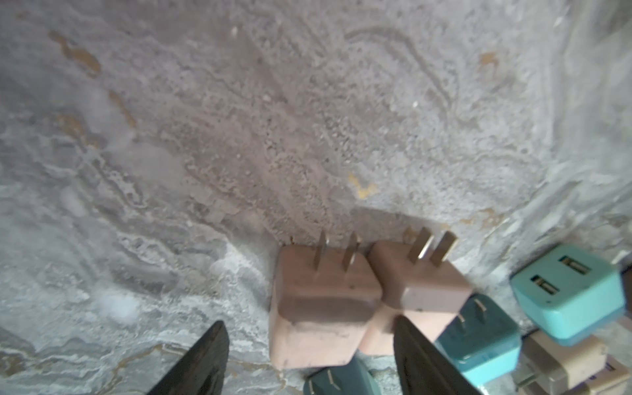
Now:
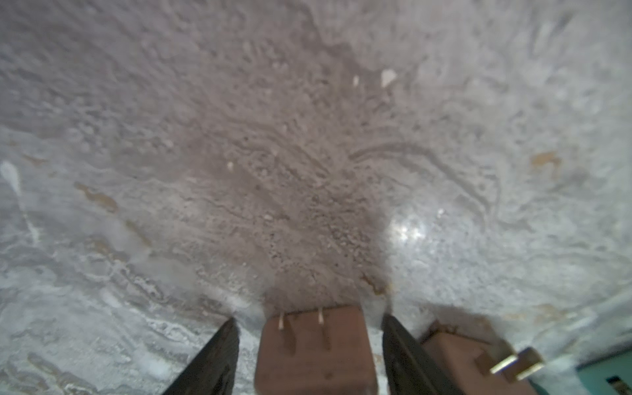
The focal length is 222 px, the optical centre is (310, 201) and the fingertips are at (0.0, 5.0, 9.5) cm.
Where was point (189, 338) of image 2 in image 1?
[167, 259]
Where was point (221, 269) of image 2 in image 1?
[213, 162]
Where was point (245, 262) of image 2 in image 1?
[239, 154]
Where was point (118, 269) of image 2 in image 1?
[90, 158]
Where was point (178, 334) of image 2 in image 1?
[155, 254]
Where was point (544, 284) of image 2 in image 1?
[488, 186]
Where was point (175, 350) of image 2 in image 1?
[148, 278]
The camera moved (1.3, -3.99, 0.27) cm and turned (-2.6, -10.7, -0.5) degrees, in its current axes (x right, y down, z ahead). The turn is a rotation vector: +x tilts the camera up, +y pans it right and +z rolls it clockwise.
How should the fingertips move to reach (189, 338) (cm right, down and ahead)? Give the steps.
In image 1: (167, 259)
Lens distortion: small
Without the rotation = (167, 259) rotated by (2.6, 10.7, 0.5) degrees = (221, 243)
Disparity in y = 243 − 338 = -95 px
Pixels from centre = 243 − 201 = 42 px
Depth = (focal length × move down − pixels from centre × move ahead) ÷ disparity = (222 × (-3.99) − 42 × 0.27) ÷ (-95) = (-885.78 − 11.34) ÷ (-95) = -897.12 ÷ (-95) = 9.4 cm
Right of the camera ≈ -5.2 cm
Down from the camera ≈ 5.4 cm
From the fingertips = (right, down, depth) − fingertips = (-5.2, 5.4, 9.4) − (0.0, 5.0, 9.5) = (-5.2, 0.4, -0.1) cm
Would the fingertips close on that exact spot? no
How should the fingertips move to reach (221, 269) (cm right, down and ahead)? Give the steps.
In image 1: (213, 162)
Lens distortion: small
Without the rotation = (213, 162) rotated by (2.6, 10.7, 0.5) degrees = (259, 154)
Disparity in y = 154 − 269 = -115 px
Pixels from centre = 154 − 201 = -47 px
Depth = (focal length × move down − pixels from centre × move ahead) ÷ disparity = (222 × (-3.99) − (-47) × 0.27) ÷ (-115) = (-885.78 − (-12.69)) ÷ (-115) = -873.09 ÷ (-115) = 7.6 cm
Right of the camera = (x − centre x) × depth ÷ focal length = (221 − 310) × 7.6 ÷ 222 = -3.0 cm
Down from the camera = (y − centre y) × depth ÷ focal length = (269 − 201) × 7.6 ÷ 222 = 2.3 cm
From the fingertips = (right, down, depth) − fingertips = (-3.0, 2.3, 7.6) − (0.0, 5.0, 9.5) = (-3.0, -2.7, -1.9) cm
Would the fingertips close on that exact spot? no
